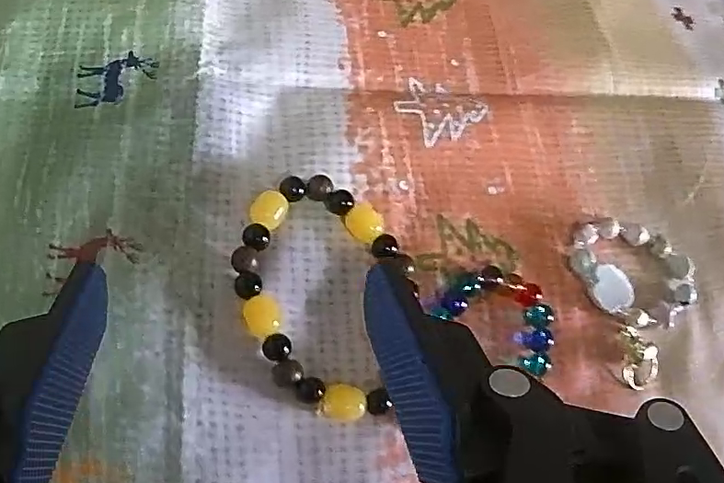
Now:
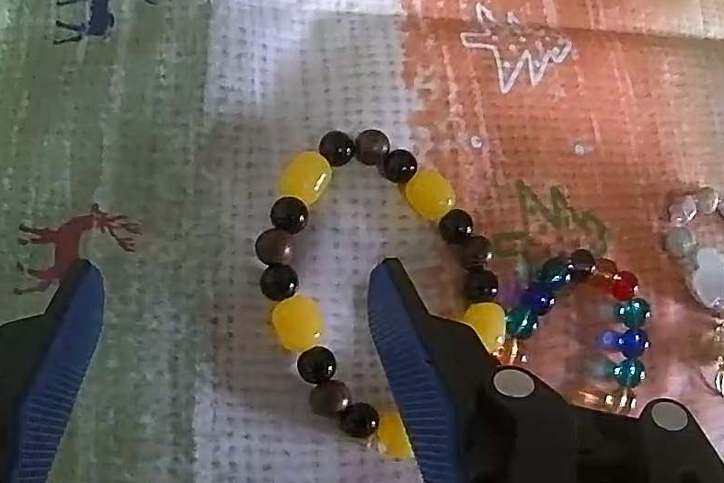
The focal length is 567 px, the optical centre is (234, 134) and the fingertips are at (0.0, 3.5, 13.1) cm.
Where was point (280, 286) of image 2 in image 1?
[248, 288]
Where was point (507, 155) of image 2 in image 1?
[429, 195]
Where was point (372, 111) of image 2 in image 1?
[321, 162]
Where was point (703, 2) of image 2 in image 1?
[614, 65]
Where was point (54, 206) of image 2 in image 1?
[77, 230]
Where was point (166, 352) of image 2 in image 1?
[161, 338]
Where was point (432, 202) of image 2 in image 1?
[366, 229]
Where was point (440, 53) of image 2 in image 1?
[377, 117]
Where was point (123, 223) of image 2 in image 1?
[130, 243]
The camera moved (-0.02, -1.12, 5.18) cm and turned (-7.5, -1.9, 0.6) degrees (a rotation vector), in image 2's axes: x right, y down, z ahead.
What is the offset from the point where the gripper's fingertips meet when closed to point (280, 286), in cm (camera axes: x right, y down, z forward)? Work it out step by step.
Match in image 1: (248, 288)
Lens distortion: small
With the camera's turn undone = (248, 288) rotated by (7.5, 1.9, -0.6) degrees = (267, 211)
Shift in y = 211 − 286 = -75 px
Pixels from centre = 211 − 134 = 77 px
Depth = (focal length × move down − pixels from centre × move ahead) ÷ shift = (567 × (-1.12) − 77 × 5.18) ÷ (-75) = (-635.04 − 398.86) ÷ (-75) = -1033.9 ÷ (-75) = 13.8 cm
Right of the camera = (x − centre x) × depth ÷ focal length = (280 − 234) × 13.8 ÷ 567 = 1.1 cm
Down from the camera = (y − centre y) × depth ÷ focal length = (286 − 134) × 13.8 ÷ 567 = 3.7 cm
From the fingertips = (right, down, depth) − fingertips = (1.1, 3.7, 13.8) − (0.0, 3.5, 13.1) = (1.1, 0.2, 0.7) cm
Between the fingers? maybe
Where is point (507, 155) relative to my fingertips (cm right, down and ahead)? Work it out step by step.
Match in image 1: (429, 195)
Lens distortion: too large to triangulate
Depth by eye ≈ 15.9 cm
Right of the camera ≈ 8.3 cm
Down from the camera ≈ 0.7 cm
From the fingertips = (right, down, depth) − fingertips = (8.3, 0.7, 15.9) − (0.0, 3.5, 13.1) = (8.3, -2.8, 2.8) cm
Between the fingers? no
